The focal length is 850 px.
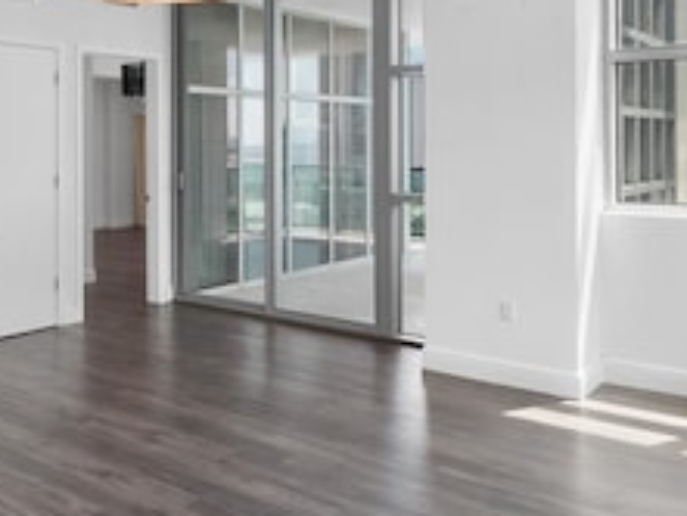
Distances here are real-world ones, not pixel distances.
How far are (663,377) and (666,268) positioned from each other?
0.60 metres

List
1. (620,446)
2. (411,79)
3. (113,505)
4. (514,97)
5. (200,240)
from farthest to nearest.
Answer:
1. (200,240)
2. (411,79)
3. (514,97)
4. (620,446)
5. (113,505)

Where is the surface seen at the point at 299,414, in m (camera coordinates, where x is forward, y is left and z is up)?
(4.44, 0.26, -0.79)

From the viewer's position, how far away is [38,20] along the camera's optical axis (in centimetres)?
579

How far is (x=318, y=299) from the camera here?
6822mm

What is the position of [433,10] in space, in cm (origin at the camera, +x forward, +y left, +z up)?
(531, -48, 148)

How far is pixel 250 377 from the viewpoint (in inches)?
201

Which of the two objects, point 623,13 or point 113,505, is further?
point 623,13

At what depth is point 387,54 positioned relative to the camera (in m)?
6.04

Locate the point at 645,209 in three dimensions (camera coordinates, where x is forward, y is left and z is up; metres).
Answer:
(5.33, -1.58, 0.28)

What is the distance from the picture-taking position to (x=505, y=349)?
5.30 m

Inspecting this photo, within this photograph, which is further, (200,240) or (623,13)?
(200,240)

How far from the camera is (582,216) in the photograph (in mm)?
5096

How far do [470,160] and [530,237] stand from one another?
1.82 ft

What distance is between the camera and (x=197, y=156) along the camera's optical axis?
718 centimetres

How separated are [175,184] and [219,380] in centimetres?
267

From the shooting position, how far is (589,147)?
5.13 metres

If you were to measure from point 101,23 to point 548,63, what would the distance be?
331cm

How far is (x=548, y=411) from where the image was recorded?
4.81 metres

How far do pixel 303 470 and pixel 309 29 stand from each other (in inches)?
162

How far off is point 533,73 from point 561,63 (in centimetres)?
15

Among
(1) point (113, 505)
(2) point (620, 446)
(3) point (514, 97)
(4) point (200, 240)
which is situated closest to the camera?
(1) point (113, 505)

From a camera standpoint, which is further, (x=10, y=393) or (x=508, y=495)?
(x=10, y=393)
